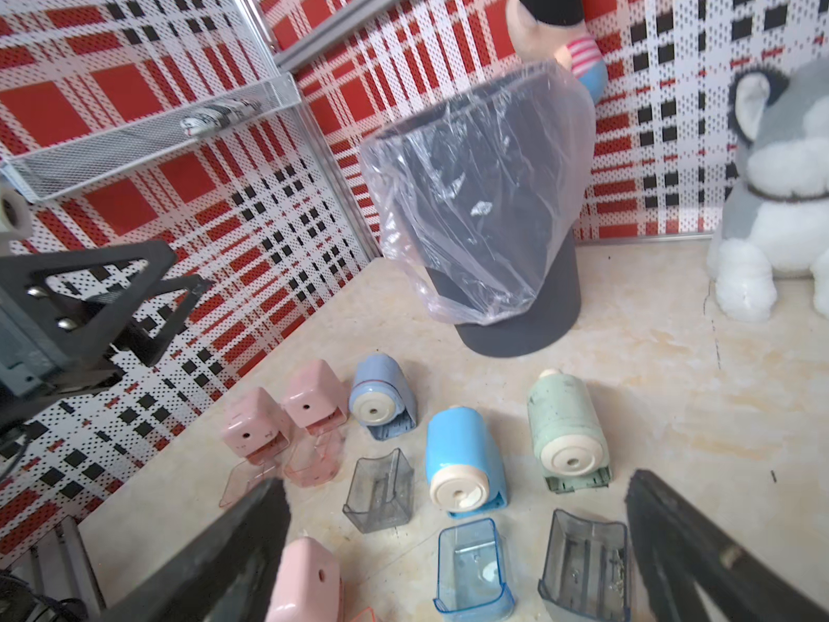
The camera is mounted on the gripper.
### The bagged trash bin at column 475, row 173 - up or down from the gripper axis in the wrist image?
Up

### Would the bagged trash bin at column 475, row 173 remain out ahead of the end effector after it moves 100 mm forward? Reply YES or NO.
YES

### fingertips—the husky plush at column 828, row 139 distance?
404 mm

### How far should you strafe to line up with the bagged trash bin at column 475, row 173?
17 mm to the right

